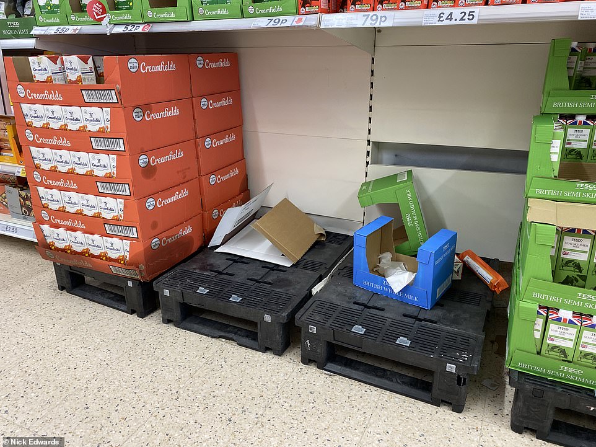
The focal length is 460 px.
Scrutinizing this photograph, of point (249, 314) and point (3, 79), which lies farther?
point (3, 79)

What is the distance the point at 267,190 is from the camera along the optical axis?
243cm

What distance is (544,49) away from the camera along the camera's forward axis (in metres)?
1.87

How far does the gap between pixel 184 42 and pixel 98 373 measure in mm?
1778

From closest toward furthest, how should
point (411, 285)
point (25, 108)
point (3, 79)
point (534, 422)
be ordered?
point (534, 422), point (411, 285), point (25, 108), point (3, 79)

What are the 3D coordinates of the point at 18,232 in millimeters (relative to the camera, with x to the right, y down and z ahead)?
(-1650, 55, 2719)

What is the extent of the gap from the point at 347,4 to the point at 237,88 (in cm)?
97

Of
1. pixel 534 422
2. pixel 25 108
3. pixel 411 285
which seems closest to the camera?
pixel 534 422

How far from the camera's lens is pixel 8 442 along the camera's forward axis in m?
1.42

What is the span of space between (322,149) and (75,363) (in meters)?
1.49

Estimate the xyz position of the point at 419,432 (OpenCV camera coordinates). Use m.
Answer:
(0.38, 0.65, 1.43)

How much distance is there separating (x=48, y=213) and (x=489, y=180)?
2062 millimetres

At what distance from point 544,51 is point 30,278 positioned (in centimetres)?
269

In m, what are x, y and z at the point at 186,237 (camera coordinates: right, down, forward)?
(-0.54, 0.07, 2.22)

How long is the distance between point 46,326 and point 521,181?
2.19 meters

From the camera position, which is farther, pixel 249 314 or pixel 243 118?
pixel 243 118

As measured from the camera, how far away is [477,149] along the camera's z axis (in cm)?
214

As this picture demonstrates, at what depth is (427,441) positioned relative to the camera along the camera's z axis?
1.39 metres

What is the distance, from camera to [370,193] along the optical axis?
1.99m

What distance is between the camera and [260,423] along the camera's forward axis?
1.47 meters

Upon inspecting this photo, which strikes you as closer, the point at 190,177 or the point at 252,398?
the point at 252,398

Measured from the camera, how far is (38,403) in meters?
1.57

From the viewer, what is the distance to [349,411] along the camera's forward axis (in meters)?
1.51
